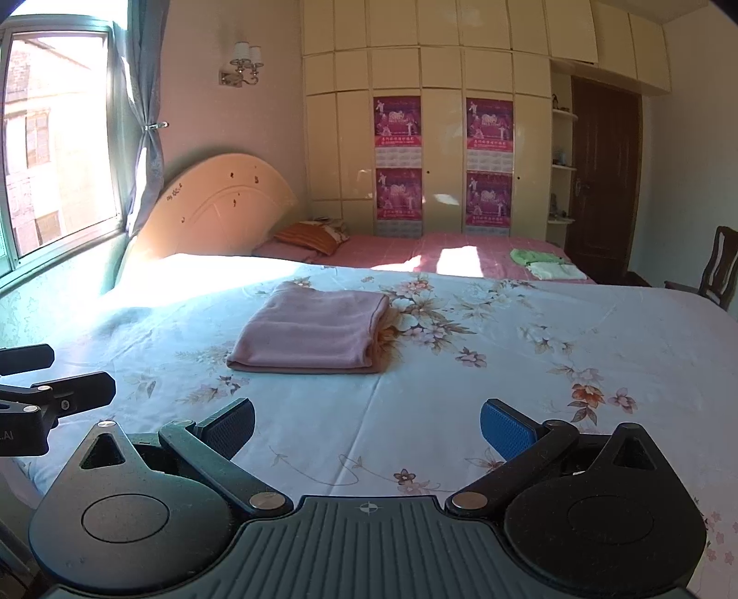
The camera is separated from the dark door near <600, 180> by 261.6 cm.
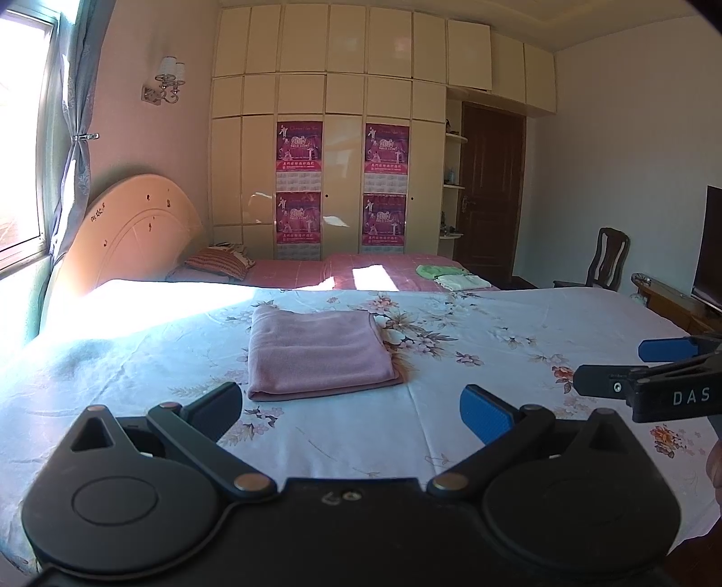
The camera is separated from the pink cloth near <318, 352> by 57.2 cm.
